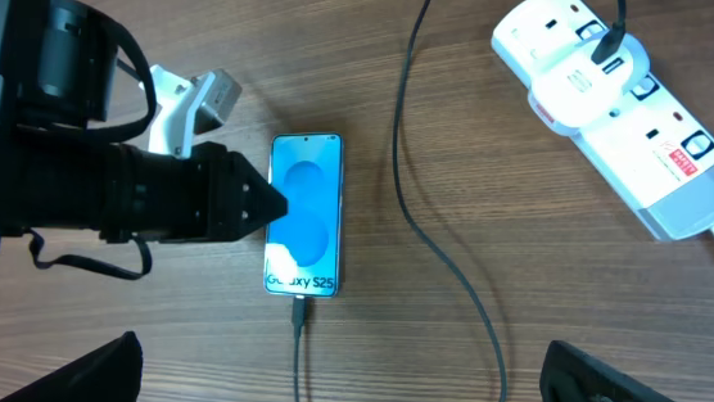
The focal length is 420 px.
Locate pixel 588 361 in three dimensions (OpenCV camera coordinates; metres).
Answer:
(0.045, 0.031, 0.081)

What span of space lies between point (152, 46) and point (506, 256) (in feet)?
1.38

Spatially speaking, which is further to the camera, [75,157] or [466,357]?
[466,357]

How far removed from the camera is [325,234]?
36.9 centimetres

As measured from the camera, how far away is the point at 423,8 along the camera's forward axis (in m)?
0.37

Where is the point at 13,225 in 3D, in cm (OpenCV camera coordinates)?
(-16.8, 1.2, 19.6)

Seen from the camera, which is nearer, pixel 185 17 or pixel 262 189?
pixel 262 189

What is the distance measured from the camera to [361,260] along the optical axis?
1.210 ft

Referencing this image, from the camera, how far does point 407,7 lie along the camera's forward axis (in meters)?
0.38

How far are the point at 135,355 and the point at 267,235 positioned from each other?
0.29 m

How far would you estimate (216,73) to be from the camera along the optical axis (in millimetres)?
310

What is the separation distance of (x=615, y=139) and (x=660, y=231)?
72mm

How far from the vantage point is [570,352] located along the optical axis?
86 mm

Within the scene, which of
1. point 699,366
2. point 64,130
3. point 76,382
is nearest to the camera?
point 76,382

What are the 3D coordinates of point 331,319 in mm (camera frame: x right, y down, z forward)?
(-23, 106, 371)

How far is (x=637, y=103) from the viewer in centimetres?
30.2

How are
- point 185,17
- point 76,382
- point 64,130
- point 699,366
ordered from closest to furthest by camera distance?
point 76,382, point 64,130, point 699,366, point 185,17

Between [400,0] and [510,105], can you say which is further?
[400,0]

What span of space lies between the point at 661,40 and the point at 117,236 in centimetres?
41.3

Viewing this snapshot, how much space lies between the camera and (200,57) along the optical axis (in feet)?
1.41

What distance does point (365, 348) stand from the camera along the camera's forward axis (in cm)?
36.1

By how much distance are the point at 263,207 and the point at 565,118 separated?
23.0 centimetres

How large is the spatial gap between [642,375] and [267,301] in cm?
30.6
